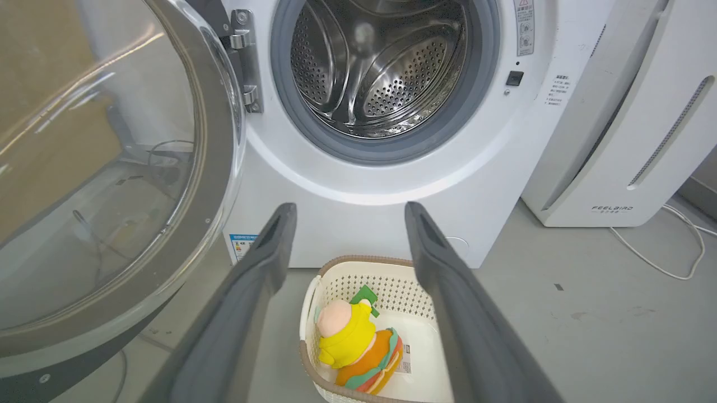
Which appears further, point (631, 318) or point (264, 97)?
point (631, 318)

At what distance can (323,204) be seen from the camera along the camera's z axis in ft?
1.779

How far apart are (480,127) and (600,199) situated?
23.84 inches

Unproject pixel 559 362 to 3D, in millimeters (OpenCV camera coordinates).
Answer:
(428, 349, 543)

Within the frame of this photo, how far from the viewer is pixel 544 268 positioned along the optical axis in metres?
0.739

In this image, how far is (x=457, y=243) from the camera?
0.616 meters

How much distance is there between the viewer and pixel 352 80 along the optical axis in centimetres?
77.7

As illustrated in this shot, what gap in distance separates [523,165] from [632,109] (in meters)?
0.376

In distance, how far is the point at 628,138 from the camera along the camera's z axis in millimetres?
645

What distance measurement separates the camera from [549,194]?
2.748 feet

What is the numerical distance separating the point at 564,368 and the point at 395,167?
540mm

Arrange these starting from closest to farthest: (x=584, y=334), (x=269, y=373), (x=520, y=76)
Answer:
(x=520, y=76) → (x=269, y=373) → (x=584, y=334)

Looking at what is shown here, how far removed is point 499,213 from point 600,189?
43.8cm

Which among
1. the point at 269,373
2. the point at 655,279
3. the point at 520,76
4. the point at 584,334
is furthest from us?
the point at 655,279

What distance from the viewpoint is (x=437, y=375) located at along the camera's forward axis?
504 millimetres

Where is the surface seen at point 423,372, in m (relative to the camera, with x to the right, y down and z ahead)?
(0.130, 0.338, 0.510)

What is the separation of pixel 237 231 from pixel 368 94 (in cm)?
51.9

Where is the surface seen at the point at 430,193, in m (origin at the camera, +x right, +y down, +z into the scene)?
(0.148, -0.003, 0.534)

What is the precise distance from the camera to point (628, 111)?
1.974ft

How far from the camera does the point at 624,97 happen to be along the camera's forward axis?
0.613 metres

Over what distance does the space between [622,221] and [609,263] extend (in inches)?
7.69

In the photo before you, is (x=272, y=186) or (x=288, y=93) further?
(x=272, y=186)

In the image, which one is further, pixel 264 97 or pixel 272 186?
pixel 272 186
